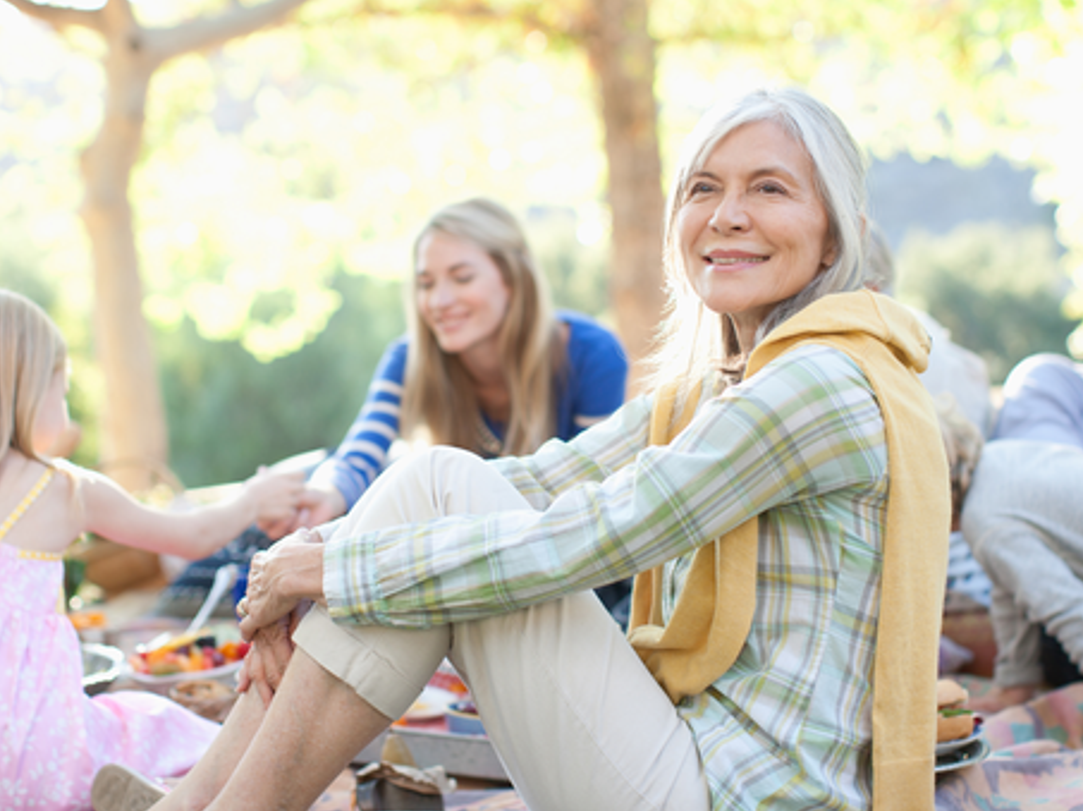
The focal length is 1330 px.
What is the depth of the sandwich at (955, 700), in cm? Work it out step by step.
Opposite edges: (947, 678), (949, 740)
True span ≈ 11.9 cm
Apparent span = √((949 − 947)² + (740 − 678)²) = 62 px
Depth = focal length × true span / apparent span = 1330 × 11.9 / 62 = 255.3 cm
